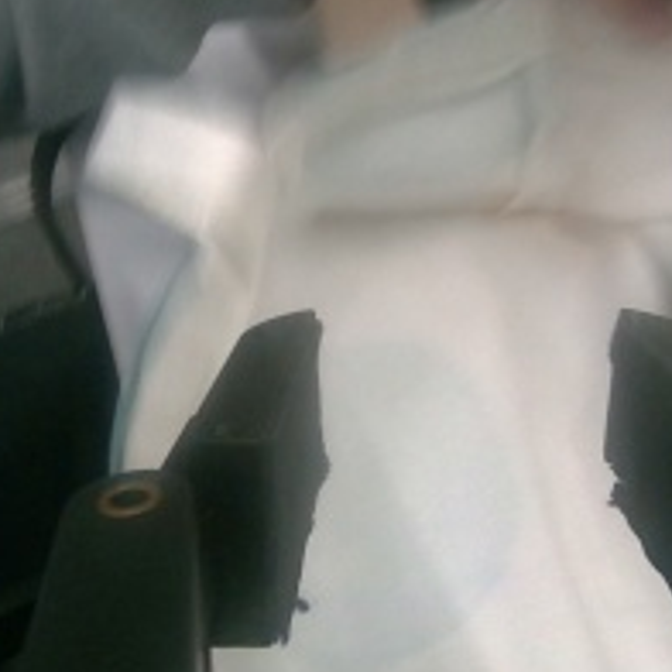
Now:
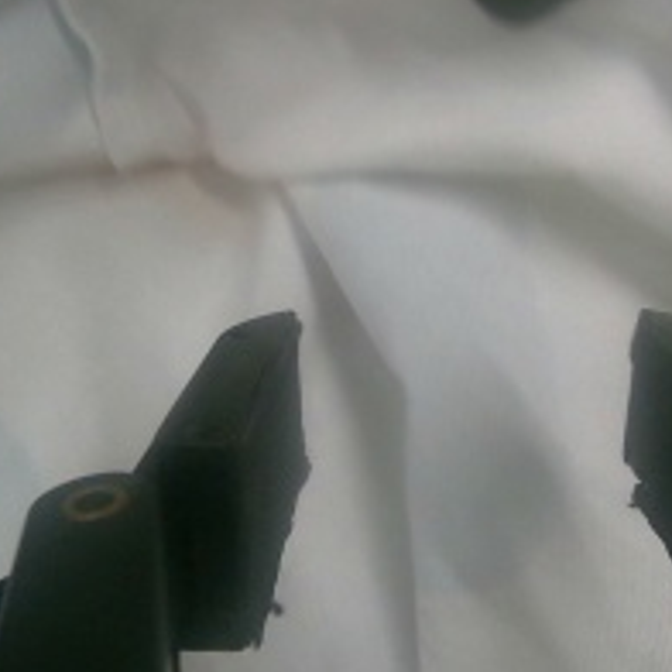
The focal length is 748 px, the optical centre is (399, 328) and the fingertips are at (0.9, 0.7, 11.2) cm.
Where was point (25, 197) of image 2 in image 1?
[441, 226]
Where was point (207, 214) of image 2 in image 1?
[573, 247]
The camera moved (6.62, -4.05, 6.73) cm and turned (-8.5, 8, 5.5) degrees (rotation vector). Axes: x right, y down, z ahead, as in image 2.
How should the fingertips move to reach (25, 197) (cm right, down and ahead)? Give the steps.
Match in image 1: (441, 226)
Lens distortion: small
Corrected for the turn = (441, 226) rotated by (8.5, -8, -5.5) degrees = (320, 111)
Parallax in x = 320 − 25 = 295 px
Pixels from centre = 320 − 399 = -79 px
Depth = (focal length × move right − pixels from centre × move ahead) / parallax = (748 × 6.62 − (-79) × 6.73) / 295 = (4951.76 − (-531.67)) / 295 = 5483.43 / 295 = 18.6 cm
Right of the camera = (x − centre x) × depth / focal length = (25 − 399) × 18.6 / 748 = -9.3 cm
Down from the camera = (y − centre y) × depth / focal length = (197 − 328) × 18.6 / 748 = -3.3 cm
From the fingertips = (right, down, depth) − fingertips = (-9.3, -3.3, 18.6) − (0.9, 0.7, 11.2) = (-10.2, -4.0, 7.4) cm
Is that point where the fingertips would close? no
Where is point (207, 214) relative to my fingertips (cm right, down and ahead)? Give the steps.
Match in image 1: (573, 247)
Lens distortion: small
Corrected for the turn = (573, 247) rotated by (8.5, -8, -5.5) degrees = (455, 123)
Parallax in x = 455 − 207 = 248 px
Pixels from centre = 455 − 399 = 56 px
Depth = (focal length × move right − pixels from centre × move ahead) / parallax = (748 × 6.62 − 56 × 6.73) / 248 = (4951.76 − 376.88) / 248 = 4574.88 / 248 = 18.4 cm
Right of the camera = (x − centre x) × depth / focal length = (207 − 399) × 18.4 / 748 = -4.7 cm
Down from the camera = (y − centre y) × depth / focal length = (214 − 328) × 18.4 / 748 = -2.8 cm
From the fingertips = (right, down, depth) − fingertips = (-4.7, -2.8, 18.4) − (0.9, 0.7, 11.2) = (-5.6, -3.5, 7.2) cm
Is that point where the fingertips would close? no
